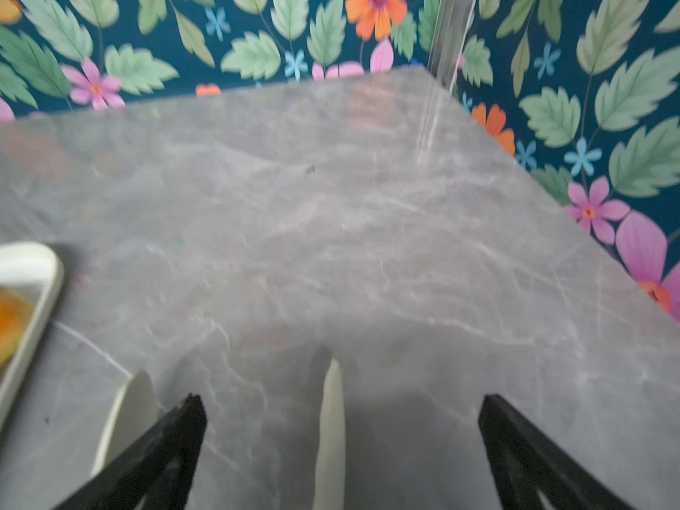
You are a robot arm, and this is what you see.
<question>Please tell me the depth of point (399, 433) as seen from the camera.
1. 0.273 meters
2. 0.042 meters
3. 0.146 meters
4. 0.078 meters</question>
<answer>3. 0.146 meters</answer>
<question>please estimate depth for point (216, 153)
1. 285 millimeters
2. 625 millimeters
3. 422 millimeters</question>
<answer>1. 285 millimeters</answer>
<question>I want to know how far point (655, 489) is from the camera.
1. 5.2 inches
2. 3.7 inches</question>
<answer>1. 5.2 inches</answer>
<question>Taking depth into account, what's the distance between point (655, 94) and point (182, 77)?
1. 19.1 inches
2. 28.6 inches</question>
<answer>1. 19.1 inches</answer>
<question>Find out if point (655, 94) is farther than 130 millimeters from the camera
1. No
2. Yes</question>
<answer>2. Yes</answer>
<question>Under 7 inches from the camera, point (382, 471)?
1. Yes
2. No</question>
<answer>1. Yes</answer>
